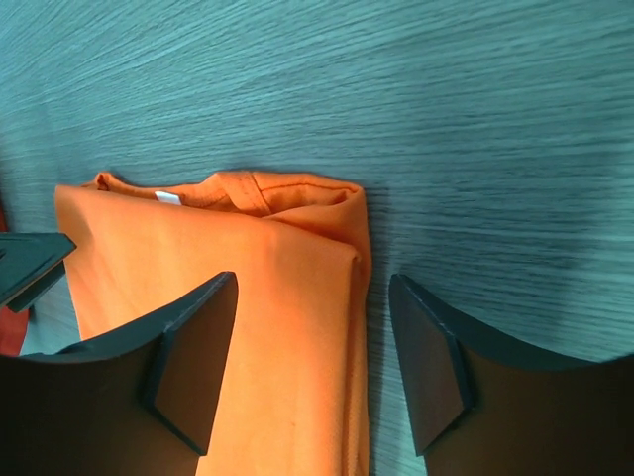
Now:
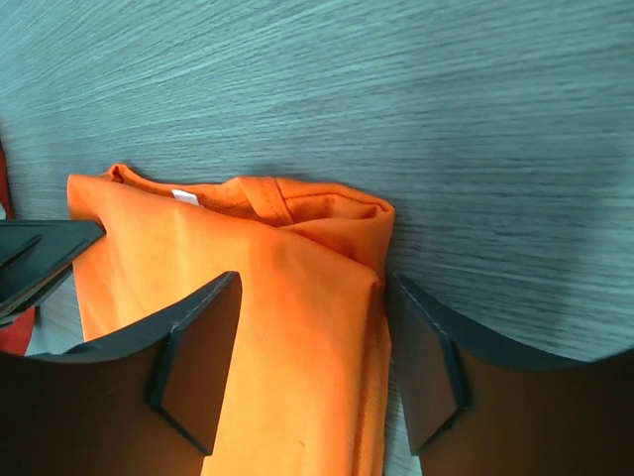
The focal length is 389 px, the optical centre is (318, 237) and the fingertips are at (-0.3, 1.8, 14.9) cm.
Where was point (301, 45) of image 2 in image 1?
[269, 19]
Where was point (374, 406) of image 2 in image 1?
[359, 379]
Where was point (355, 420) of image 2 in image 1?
[342, 397]
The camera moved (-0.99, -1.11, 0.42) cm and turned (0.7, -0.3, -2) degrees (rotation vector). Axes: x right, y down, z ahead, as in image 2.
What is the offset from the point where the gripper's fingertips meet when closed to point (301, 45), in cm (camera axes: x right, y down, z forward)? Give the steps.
In image 1: (269, 19)
Lens distortion: small
With the camera's turn undone = (269, 19) rotated by (-0.7, 0.3, 2) degrees = (279, 24)
Parallax in x = 279 − 301 = -22 px
Pixels from centre = 279 − 318 = -39 px
Depth = (focal length × move right − pixels from centre × move ahead) ÷ parallax = (389 × (-0.99) − (-39) × 0.42) ÷ (-22) = (-385.11 − (-16.38)) ÷ (-22) = -368.73 ÷ (-22) = 16.8 cm
Right of the camera = (x − centre x) × depth ÷ focal length = (301 − 318) × 16.8 ÷ 389 = -0.7 cm
Down from the camera = (y − centre y) × depth ÷ focal length = (45 − 237) × 16.8 ÷ 389 = -8.3 cm
From the fingertips = (right, down, depth) − fingertips = (-0.7, -8.3, 16.8) − (-0.3, 1.8, 14.9) = (-0.4, -10.1, 1.9) cm
If I closed now, would that point be between the fingertips? no
